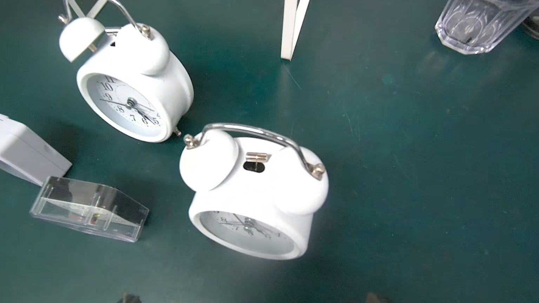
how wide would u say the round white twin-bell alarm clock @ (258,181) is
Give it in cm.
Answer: 7.9 centimetres.
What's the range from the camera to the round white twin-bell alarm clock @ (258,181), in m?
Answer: 0.132 metres.
